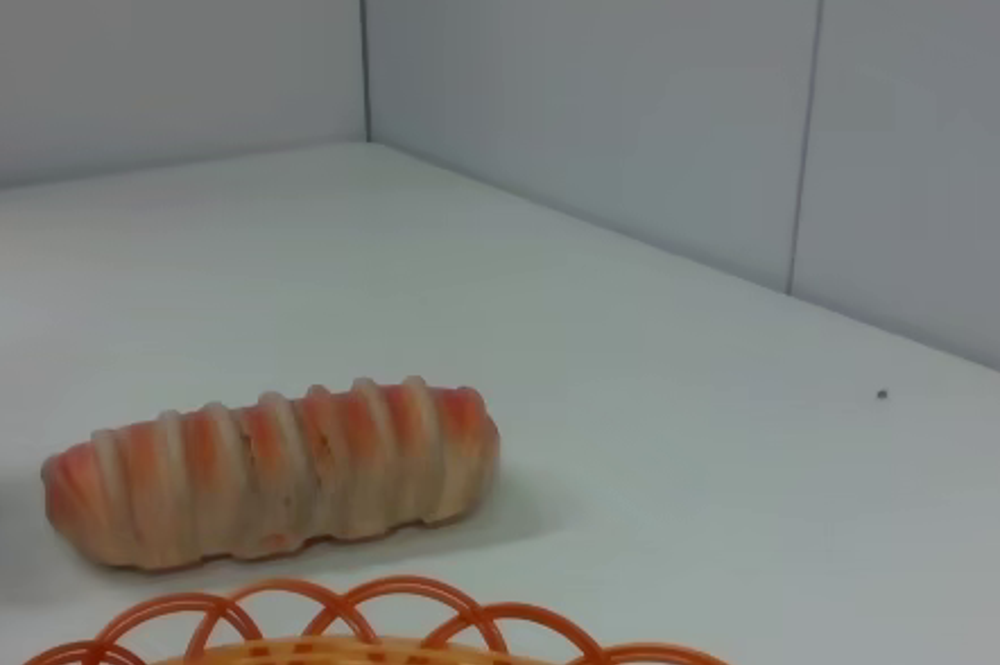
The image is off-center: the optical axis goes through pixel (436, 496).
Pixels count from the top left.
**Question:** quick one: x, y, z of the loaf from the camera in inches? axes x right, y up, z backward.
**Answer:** -3.1, 0.0, -16.2

